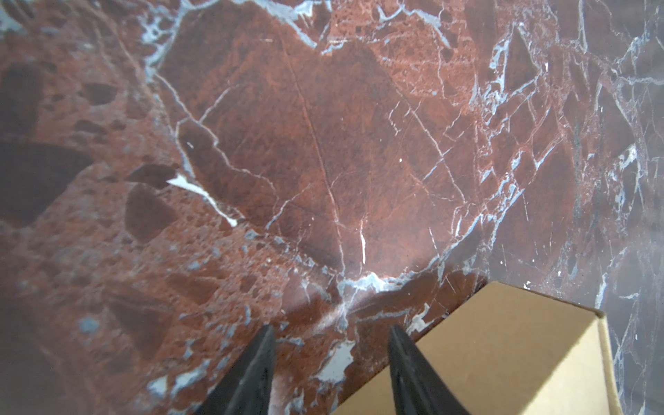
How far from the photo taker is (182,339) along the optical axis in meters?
0.085

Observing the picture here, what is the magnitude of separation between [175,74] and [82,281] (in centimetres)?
7.1

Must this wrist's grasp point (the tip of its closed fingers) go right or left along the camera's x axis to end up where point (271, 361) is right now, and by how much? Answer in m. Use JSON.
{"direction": "left", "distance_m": 0.023}

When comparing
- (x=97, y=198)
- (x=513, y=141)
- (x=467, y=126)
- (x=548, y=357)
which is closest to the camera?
(x=97, y=198)

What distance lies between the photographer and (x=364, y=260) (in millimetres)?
117

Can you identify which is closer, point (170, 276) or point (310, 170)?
point (170, 276)

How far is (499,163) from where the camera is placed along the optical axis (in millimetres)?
161

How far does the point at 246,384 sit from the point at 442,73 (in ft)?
0.547

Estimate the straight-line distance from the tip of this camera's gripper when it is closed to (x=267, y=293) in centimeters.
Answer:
3.1

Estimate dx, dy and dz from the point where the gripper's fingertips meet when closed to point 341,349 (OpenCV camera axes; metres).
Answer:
(0.006, 0.013, 0.018)

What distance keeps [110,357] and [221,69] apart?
0.101 meters

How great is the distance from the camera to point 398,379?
8.0 cm

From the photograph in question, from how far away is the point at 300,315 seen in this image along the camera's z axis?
10.3 cm

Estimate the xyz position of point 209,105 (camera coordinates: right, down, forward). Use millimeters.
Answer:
(-46, -36, 88)

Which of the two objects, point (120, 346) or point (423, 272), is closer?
point (120, 346)

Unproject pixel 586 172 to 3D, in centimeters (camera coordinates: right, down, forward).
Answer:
(23.4, -2.9, 21.3)

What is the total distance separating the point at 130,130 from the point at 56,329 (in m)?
0.062

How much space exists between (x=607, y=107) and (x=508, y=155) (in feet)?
0.556

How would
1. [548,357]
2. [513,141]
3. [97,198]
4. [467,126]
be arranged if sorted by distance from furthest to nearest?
[513,141], [467,126], [548,357], [97,198]

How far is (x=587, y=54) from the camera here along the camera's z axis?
0.695 ft

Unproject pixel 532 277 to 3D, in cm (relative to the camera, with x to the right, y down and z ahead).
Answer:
(15.5, 5.1, 17.9)

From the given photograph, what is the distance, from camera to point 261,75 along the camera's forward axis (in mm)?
95

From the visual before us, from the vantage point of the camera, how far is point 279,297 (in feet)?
0.326

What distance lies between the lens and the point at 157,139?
0.267ft

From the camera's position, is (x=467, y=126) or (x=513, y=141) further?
(x=513, y=141)

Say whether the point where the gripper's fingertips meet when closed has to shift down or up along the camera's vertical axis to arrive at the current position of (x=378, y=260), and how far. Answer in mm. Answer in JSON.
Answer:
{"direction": "up", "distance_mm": 25}

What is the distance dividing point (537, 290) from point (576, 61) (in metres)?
0.189
